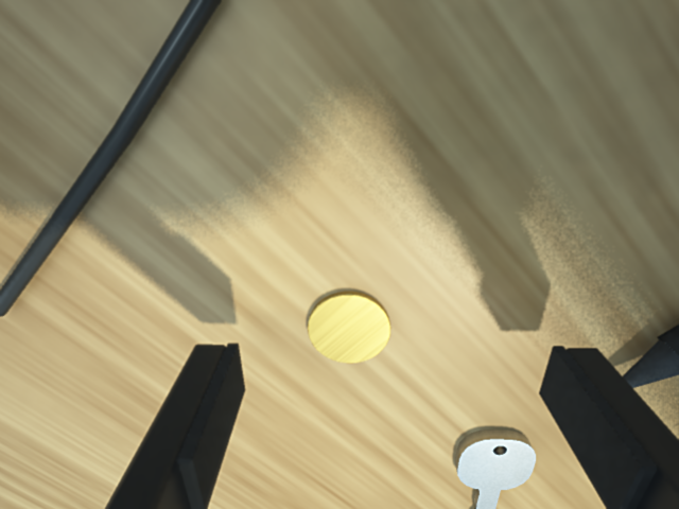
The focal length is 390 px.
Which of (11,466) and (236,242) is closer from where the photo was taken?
(236,242)

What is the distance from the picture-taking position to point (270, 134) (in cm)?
8.0

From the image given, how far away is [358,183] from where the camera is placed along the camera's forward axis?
8.4 centimetres

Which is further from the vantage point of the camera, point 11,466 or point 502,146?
point 11,466

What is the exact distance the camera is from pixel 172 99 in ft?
0.257

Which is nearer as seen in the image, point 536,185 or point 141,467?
point 141,467

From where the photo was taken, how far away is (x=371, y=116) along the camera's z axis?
0.078 m

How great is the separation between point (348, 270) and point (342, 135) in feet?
0.104

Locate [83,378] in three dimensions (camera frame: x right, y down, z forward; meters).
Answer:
(-0.074, 0.036, 0.111)

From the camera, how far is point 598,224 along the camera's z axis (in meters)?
0.086

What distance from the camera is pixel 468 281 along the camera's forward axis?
3.66 inches

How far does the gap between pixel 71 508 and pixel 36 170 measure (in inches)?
4.88

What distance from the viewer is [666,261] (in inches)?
3.50

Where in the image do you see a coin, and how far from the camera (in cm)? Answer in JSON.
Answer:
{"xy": [349, 327], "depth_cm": 9.8}

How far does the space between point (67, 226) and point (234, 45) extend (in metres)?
0.056

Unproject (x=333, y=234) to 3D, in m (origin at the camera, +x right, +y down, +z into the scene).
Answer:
(-0.001, -0.005, 0.089)

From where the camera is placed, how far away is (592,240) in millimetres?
87

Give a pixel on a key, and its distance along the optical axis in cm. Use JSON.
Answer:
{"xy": [493, 463], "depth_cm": 11.4}
